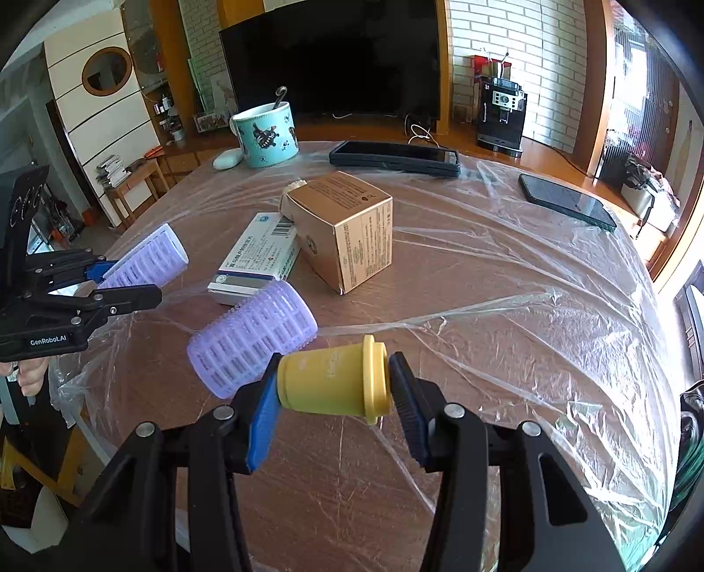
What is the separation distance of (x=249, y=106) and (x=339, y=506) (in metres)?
1.85

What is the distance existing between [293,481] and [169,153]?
2524 millimetres

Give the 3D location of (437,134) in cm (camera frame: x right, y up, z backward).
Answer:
(46.6, 76.1, -106.0)

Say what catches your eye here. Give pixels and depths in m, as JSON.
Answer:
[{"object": "whole purple roller", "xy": [253, 337], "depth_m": 0.134}, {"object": "yellow cup", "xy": [335, 381], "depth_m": 0.096}]

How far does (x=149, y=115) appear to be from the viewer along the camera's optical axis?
5.634 feet

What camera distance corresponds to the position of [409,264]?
19.3cm

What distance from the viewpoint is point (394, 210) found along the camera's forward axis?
0.24 metres

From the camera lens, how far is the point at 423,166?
10.59 inches

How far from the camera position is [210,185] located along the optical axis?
13.08 inches

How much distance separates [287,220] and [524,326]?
0.20 metres

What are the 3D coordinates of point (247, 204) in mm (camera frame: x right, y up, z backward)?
(-102, 101, -276)

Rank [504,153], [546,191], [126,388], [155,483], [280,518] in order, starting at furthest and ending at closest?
[504,153] → [546,191] → [126,388] → [280,518] → [155,483]

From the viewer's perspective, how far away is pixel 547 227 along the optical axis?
0.20 metres

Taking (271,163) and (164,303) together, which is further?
(271,163)

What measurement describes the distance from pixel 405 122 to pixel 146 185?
2414 mm

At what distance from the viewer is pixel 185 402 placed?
144 millimetres

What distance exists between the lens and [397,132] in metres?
1.11

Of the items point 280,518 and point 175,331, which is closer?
point 280,518
